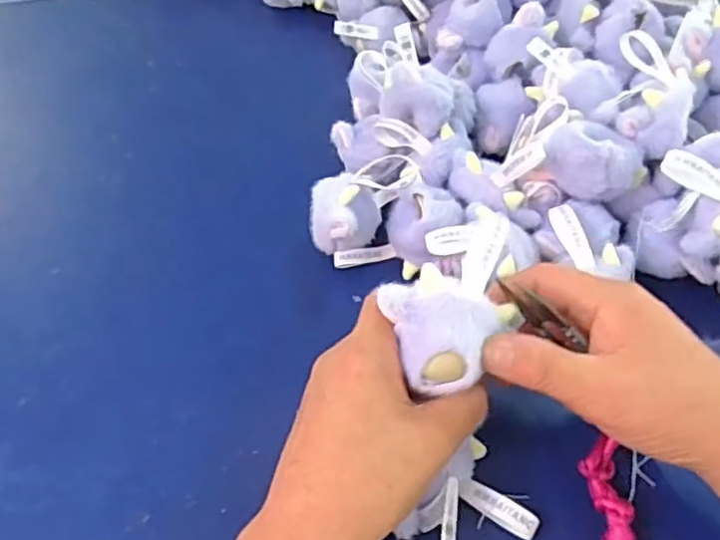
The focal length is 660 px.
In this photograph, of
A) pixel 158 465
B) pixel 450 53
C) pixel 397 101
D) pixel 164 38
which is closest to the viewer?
pixel 158 465

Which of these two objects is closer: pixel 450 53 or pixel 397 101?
pixel 397 101

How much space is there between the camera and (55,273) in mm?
459

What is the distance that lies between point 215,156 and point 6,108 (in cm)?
21.7

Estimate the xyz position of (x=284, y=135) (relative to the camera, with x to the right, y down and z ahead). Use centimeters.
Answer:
(-6.1, -10.9, 53.4)

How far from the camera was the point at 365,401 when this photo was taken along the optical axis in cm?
29.5

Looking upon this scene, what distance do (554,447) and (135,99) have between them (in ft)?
1.46

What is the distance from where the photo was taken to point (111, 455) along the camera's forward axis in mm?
370

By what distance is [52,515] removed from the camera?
1.154ft

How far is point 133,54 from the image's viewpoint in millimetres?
615

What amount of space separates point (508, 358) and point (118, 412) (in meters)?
0.23

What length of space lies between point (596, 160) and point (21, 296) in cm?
38.5

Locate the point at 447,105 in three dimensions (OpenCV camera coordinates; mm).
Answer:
(60, -113, 451)

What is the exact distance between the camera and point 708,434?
0.28 metres

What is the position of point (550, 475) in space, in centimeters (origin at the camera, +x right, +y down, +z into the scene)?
(10.1, 10.8, 34.7)

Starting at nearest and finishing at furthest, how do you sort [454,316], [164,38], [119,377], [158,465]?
[454,316] < [158,465] < [119,377] < [164,38]

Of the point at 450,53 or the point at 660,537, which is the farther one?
the point at 450,53

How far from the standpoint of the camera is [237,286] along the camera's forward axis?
444 mm

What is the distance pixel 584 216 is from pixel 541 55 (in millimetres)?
124

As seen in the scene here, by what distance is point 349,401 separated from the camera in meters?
0.30

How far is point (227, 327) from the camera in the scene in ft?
1.39

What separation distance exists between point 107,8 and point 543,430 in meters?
0.60

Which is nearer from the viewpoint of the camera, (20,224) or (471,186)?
(471,186)
